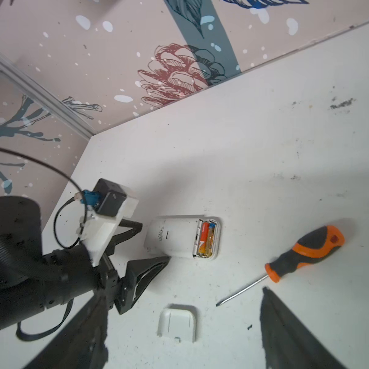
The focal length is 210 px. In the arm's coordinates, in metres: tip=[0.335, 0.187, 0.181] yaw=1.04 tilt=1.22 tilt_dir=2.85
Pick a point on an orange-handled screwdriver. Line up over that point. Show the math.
Orange-handled screwdriver: pixel (306, 249)
Where the gripper would land: (276, 330)
Offset right in the picture ≈ 0.051 m
Offset up in the picture ≈ 0.058 m
Picture right, in the arm's axes = (cos(yaw), sin(yaw)) = (cos(1.04), sin(1.04)) = (0.506, 0.862)
Picture up, in the arm's axes = (-sin(yaw), cos(yaw)) = (-0.862, 0.506)
Move = offset right * picture right + offset up * picture up = 0.051 * (0.506, 0.862) + 0.058 * (-0.862, 0.506) = (-0.024, 0.073) m
Target = tip + move = (0.335, 0.187) + (-0.024, 0.073) = (0.311, 0.260) m
Distance to move = sqrt((-0.024)^2 + 0.073^2) = 0.077 m
Already lined up (within 0.02 m)? 0.077 >= 0.02, so no
